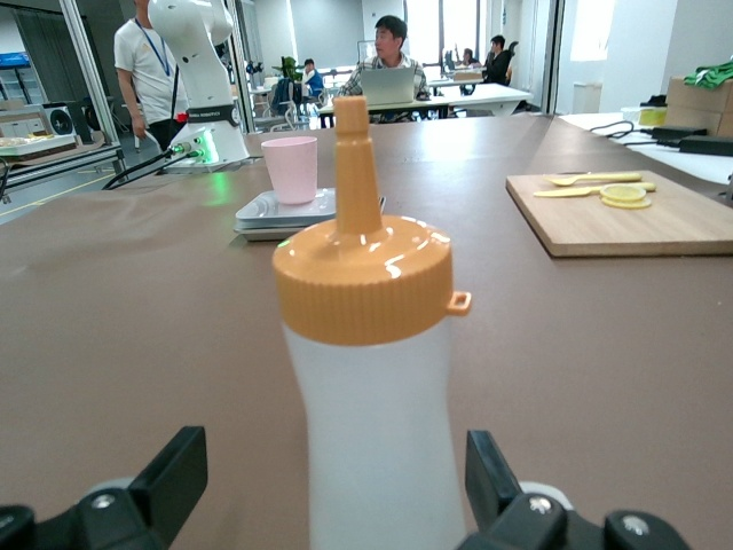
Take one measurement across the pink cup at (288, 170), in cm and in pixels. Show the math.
True size ≈ 6.5 cm
Opposite edges: (268, 170), (316, 170)
Size in the image = 316 - 268 = 48 px
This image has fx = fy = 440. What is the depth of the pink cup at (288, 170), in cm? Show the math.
Distance = focal length · true size / size in the image = 440 · 6.5 / 48 = 59.6 cm
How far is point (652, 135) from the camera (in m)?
1.124
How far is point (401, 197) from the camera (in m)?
0.761
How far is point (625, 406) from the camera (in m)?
0.277
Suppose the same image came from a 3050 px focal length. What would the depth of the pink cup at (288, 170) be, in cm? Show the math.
Distance = focal length · true size / size in the image = 3050 · 6.5 / 48 = 413.0 cm
